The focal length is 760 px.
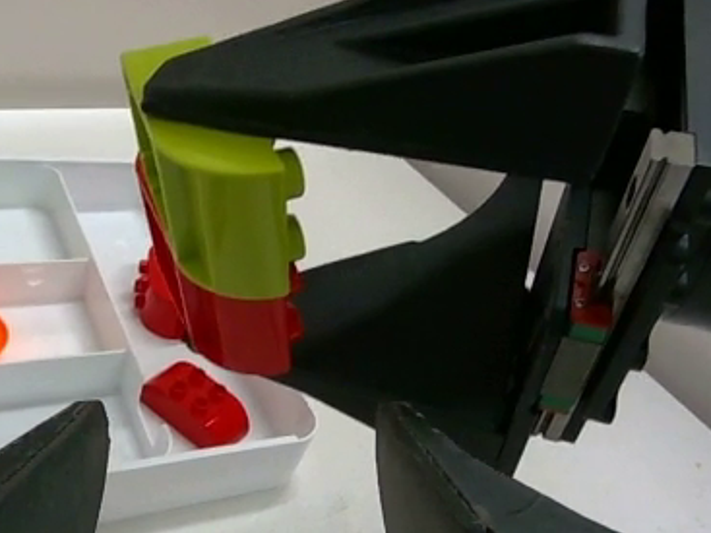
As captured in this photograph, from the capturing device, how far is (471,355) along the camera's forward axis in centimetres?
18.6

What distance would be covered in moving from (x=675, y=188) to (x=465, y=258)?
3.27 inches

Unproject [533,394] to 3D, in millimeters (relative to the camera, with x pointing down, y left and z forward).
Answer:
(27, -37, 163)

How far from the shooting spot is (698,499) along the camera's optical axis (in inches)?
21.16

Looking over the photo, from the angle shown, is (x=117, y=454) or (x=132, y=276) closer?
(x=117, y=454)

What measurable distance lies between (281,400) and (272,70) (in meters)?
0.31

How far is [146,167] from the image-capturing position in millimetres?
150

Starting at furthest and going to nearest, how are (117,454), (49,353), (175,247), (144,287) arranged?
(144,287) → (49,353) → (117,454) → (175,247)

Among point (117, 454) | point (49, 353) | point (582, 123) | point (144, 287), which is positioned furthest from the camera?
point (144, 287)

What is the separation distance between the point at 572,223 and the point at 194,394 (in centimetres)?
29.2

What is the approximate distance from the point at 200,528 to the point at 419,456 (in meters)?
0.29

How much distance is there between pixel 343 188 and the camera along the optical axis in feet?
2.35

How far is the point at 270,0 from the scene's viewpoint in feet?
2.47

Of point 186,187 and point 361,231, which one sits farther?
point 361,231

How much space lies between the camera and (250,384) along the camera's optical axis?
1.498 ft

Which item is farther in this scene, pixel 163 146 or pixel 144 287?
pixel 144 287

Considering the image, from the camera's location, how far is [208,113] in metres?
0.14

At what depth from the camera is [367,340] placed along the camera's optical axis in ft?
0.61

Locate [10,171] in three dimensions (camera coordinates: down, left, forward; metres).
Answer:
(-0.064, 0.232, 0.495)

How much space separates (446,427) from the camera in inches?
6.88

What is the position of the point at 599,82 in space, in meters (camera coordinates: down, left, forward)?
(-0.026, -0.035, 0.116)

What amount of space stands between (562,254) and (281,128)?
0.06 m
